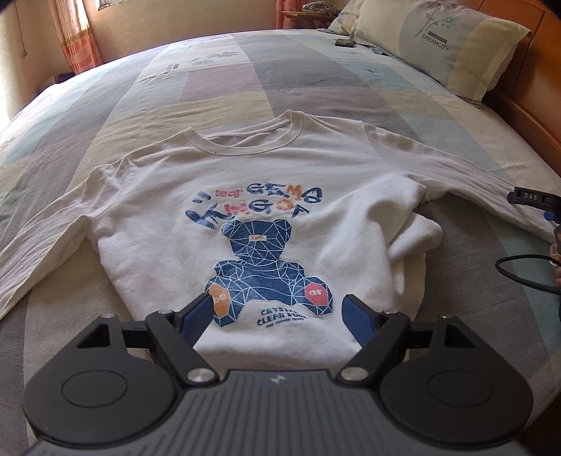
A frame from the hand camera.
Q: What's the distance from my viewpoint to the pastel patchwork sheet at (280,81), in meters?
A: 0.495 m
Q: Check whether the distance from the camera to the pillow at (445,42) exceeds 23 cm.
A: Yes
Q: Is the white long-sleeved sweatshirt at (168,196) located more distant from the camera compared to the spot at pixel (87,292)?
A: Yes
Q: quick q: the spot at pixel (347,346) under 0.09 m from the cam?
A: No
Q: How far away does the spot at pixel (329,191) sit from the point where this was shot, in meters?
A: 0.287 m
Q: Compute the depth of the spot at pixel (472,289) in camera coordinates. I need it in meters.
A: 0.213 m
